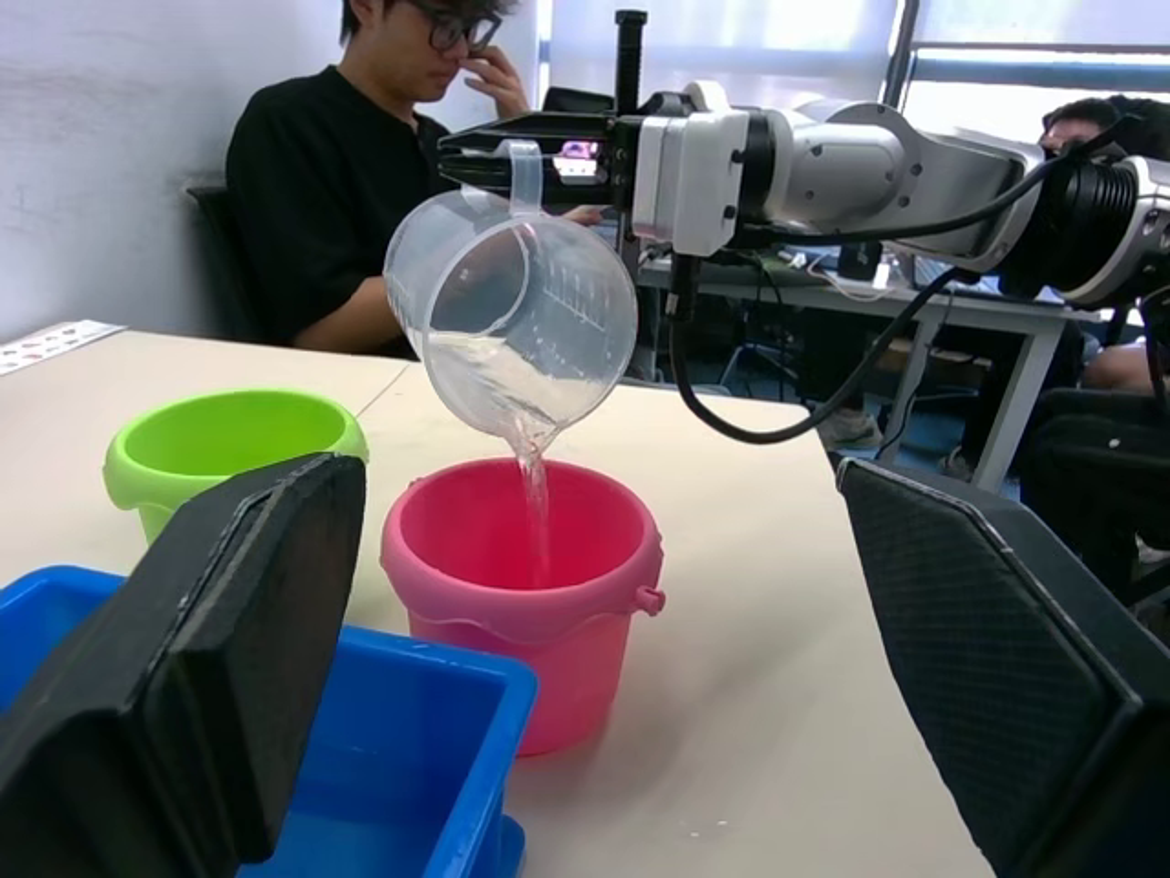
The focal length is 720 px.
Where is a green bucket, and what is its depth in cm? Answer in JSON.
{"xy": [189, 447], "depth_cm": 39.5}
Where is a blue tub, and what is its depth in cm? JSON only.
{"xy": [421, 721], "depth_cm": 25.2}
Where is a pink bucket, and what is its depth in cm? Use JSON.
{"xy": [457, 558], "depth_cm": 34.0}
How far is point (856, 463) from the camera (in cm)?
10.0
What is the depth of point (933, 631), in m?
0.079
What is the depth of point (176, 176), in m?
0.957
